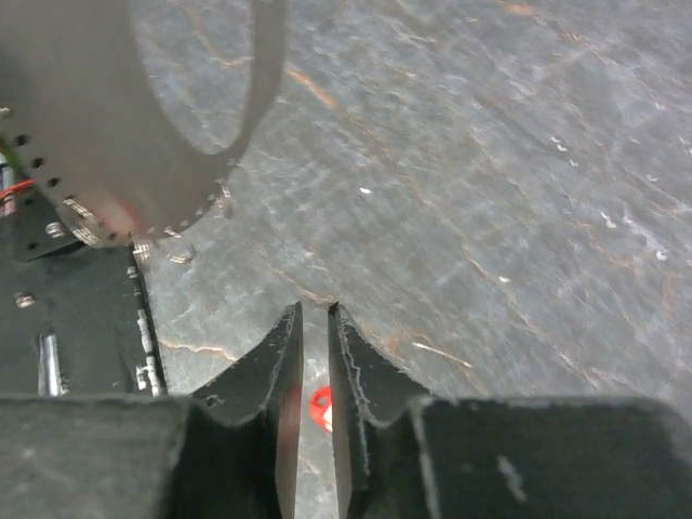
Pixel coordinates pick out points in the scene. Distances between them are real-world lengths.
Question: Measure pixel (221, 51) to pixel (530, 71), straight line. Reply in plain English.
Answer: From pixel (221, 51) to pixel (530, 71) it is 0.247 meters.

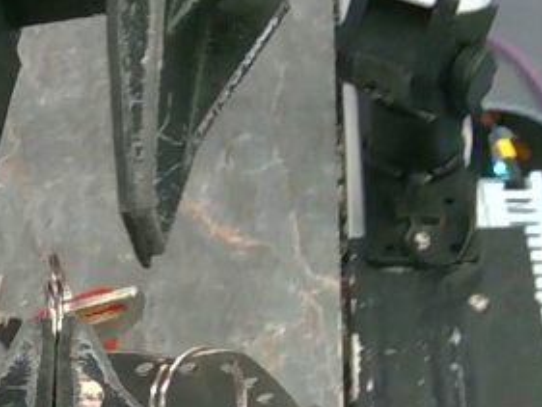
Question: Measure pixel (371, 168) to pixel (149, 157), straight line. Reply in plain English.
Answer: From pixel (371, 168) to pixel (149, 157) it is 0.498 meters.

